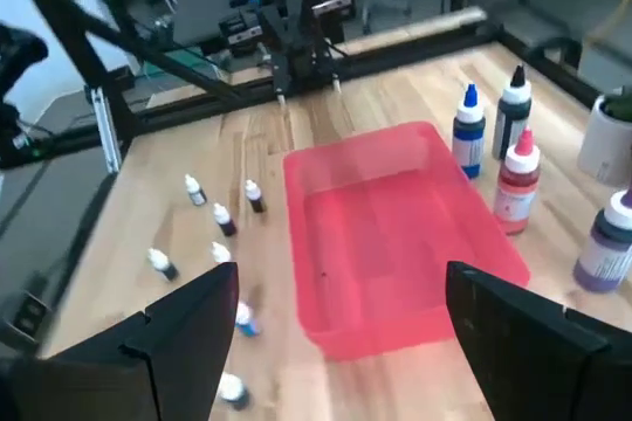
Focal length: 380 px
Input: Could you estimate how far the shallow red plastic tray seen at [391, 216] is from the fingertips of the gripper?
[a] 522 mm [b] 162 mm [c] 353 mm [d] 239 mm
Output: c
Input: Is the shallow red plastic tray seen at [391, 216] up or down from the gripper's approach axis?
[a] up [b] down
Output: b
